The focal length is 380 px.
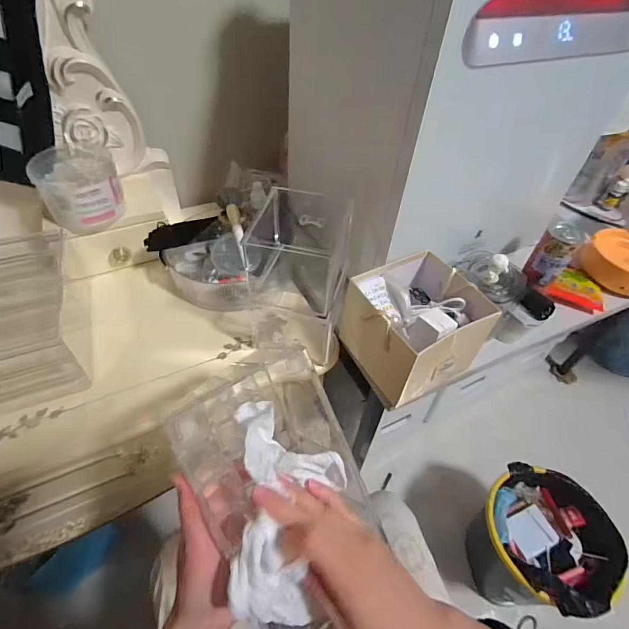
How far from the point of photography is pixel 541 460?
4.781 ft

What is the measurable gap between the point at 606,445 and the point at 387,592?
1.51 metres

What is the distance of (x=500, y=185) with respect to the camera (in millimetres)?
568

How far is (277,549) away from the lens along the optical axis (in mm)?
274

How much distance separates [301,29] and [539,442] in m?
1.56

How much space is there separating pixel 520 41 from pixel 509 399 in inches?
54.89

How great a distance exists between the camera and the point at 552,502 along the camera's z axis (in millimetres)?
893

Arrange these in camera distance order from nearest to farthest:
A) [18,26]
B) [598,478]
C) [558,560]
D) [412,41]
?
1. [412,41]
2. [18,26]
3. [558,560]
4. [598,478]

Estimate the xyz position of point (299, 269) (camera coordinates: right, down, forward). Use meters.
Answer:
(-0.026, -0.078, 0.640)

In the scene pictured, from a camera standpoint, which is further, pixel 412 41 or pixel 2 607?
pixel 2 607

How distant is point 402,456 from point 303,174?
888 mm

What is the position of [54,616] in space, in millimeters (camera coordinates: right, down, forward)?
(-599, 695, 872)

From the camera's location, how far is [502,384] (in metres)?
1.50

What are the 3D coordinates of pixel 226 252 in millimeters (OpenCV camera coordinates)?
(-140, -99, 597)

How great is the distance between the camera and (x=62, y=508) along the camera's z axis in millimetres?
549

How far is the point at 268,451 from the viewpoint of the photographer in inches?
11.68

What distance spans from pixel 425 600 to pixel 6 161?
0.73 meters

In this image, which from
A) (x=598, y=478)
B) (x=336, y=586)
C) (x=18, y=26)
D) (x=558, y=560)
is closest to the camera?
(x=336, y=586)

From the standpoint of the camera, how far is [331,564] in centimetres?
26.3

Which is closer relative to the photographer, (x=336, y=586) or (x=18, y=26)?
(x=336, y=586)

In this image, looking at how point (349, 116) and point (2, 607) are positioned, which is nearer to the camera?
point (349, 116)

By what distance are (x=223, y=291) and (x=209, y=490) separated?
0.33m

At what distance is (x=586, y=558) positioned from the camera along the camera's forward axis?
2.720 ft
